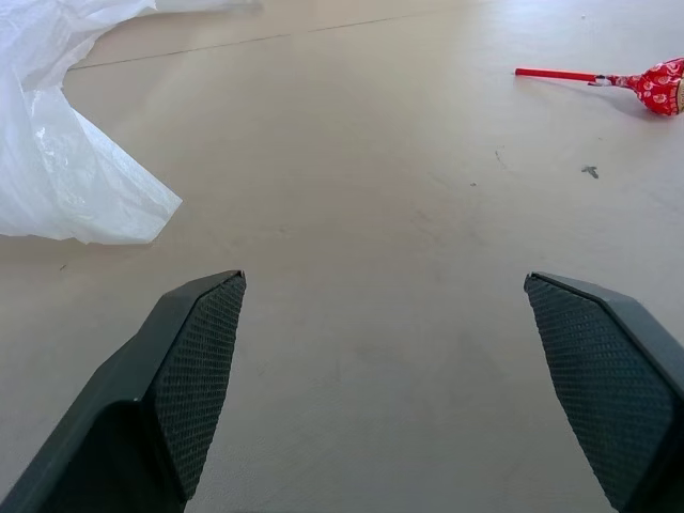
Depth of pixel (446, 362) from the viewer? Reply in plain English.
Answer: 11.4 cm.
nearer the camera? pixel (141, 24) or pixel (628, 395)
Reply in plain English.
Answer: I'd say pixel (628, 395).
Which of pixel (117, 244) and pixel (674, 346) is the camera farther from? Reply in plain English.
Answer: I think pixel (117, 244).
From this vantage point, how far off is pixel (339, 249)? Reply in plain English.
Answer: I'd say 14.6 cm.
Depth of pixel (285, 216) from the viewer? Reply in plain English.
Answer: 15.9 cm or so.
